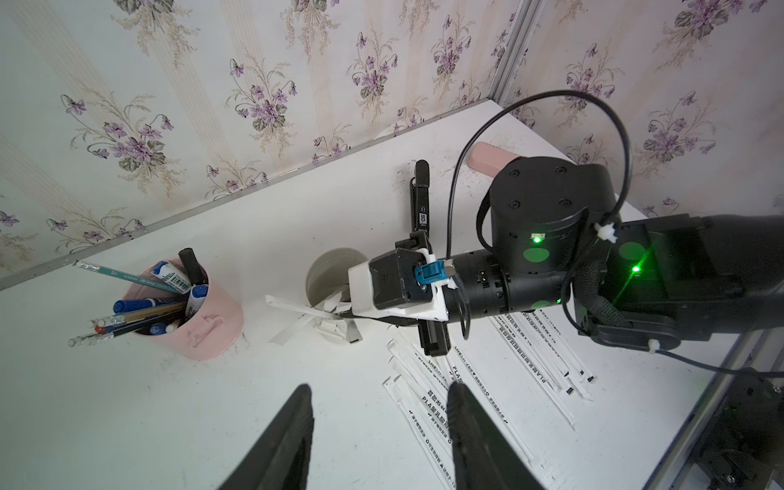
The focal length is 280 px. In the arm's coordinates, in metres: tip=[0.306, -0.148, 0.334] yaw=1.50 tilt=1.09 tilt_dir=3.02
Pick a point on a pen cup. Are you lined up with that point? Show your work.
Pen cup: pixel (208, 334)
Going straight down, the gripper lands at: (366, 435)
Gap right in the image ≈ -0.202 m
Gap up in the image ≈ 0.097 m
Image right, in the arm's axes = (cos(yaw), sin(yaw)) = (cos(1.50), sin(1.50)) = (0.071, 0.997)
Image up, in the arm's axes = (-sin(yaw), cos(yaw)) = (-0.997, 0.071)
Move = gap right * image right + gap up * image up = -0.202 * (0.071, 0.997) + 0.097 * (-0.997, 0.071) = (-0.111, -0.195) m
New position = tip + move = (0.306, -0.148) + (-0.111, -0.195) = (0.195, -0.343) m
Length of the move = sqrt((-0.111)^2 + (-0.195)^2) = 0.224 m
Lined up (within 0.02 m)? 0.224 >= 0.02, so no
